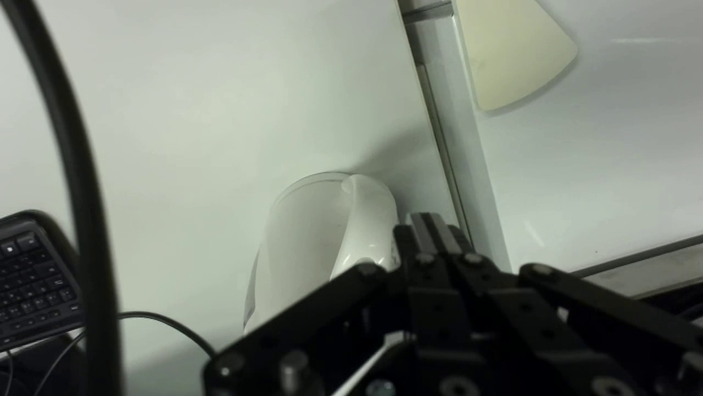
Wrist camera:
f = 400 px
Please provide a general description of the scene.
The view looks down upon glossy white surfaces, with a black gripper occupying the lower part of the frame. A smooth white object with a curved handle-like part stands near the gripper, and a cream-coloured piece lies at the upper right. Dark cables and part of a black keyboard are visible on the left.

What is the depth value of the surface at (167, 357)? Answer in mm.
554 mm.

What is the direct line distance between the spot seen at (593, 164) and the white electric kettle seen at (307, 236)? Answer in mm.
231 mm.

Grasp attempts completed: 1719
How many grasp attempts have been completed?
A total of 1719 grasp attempts have been completed.

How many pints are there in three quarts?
There are six pints in three quarts.

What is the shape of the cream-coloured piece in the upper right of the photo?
A tapered wedge with rounded corners.

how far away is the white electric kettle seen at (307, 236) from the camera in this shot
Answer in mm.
339 mm.

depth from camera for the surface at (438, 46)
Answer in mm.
331 mm.

